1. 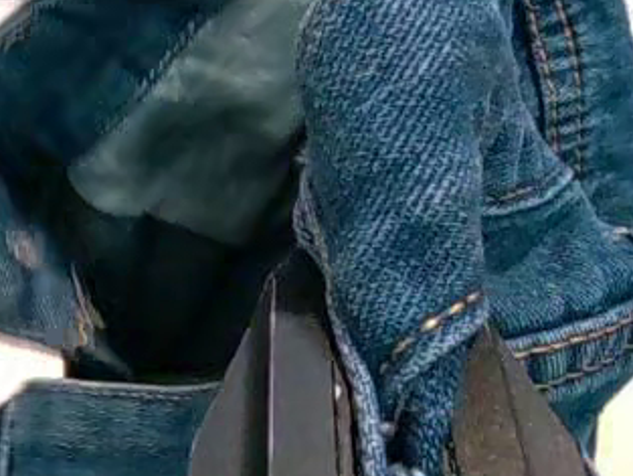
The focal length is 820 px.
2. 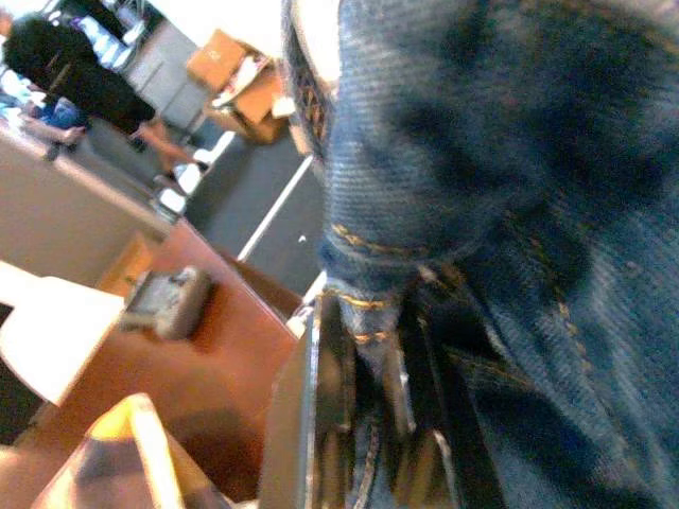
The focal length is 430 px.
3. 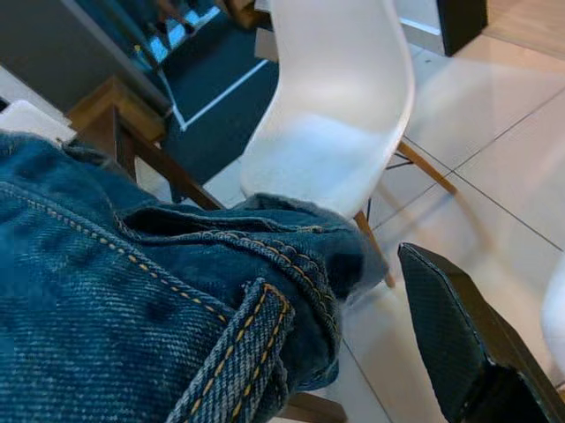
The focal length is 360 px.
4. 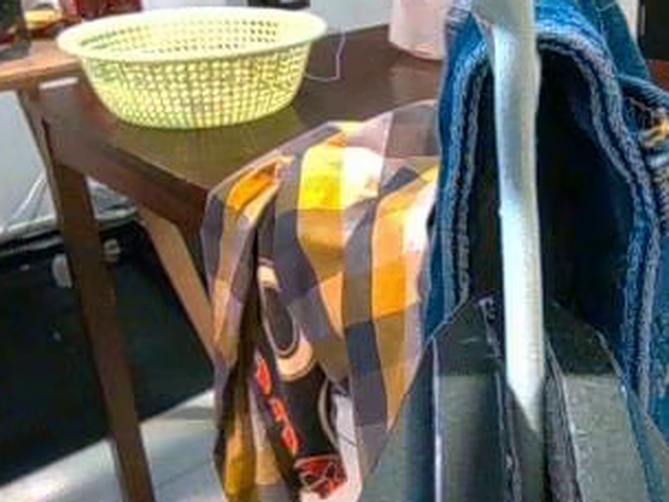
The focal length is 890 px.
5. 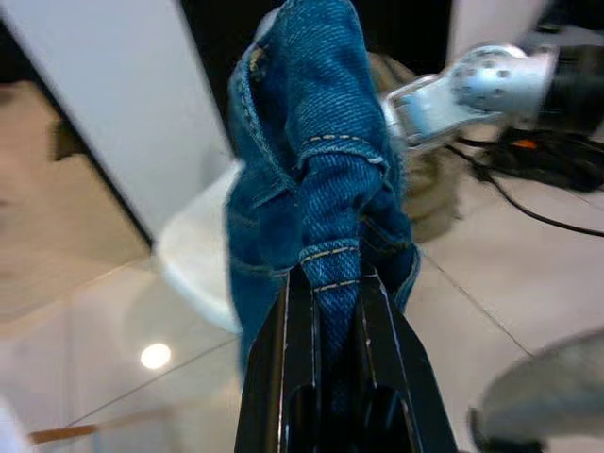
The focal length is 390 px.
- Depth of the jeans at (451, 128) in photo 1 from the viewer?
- 7.7 centimeters
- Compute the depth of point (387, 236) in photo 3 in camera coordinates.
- 106.9 centimeters
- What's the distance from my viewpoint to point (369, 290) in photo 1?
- 7.6 centimeters
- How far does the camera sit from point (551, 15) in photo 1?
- 13.5 centimeters
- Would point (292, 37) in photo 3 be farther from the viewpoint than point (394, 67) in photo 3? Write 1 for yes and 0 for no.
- 1
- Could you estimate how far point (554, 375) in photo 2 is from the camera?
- 8.2 centimeters
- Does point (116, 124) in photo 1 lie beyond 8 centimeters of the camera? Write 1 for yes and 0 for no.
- 1
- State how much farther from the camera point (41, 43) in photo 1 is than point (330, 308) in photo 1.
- 5.9 centimeters
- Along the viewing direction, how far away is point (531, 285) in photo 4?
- 8.9 centimeters
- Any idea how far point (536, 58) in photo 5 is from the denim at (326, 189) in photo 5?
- 27.6 centimeters
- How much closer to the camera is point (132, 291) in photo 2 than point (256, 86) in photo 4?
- 27.6 centimeters
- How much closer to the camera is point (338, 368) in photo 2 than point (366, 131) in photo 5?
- 2.2 centimeters
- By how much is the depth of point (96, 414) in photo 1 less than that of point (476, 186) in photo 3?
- 89.1 centimeters
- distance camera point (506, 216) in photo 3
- 95.0 centimeters
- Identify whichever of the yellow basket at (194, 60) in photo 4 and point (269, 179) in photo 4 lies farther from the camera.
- the yellow basket at (194, 60) in photo 4
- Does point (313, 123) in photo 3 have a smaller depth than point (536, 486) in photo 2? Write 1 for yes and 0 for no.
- 0
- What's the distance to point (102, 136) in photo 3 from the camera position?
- 82.1 centimeters
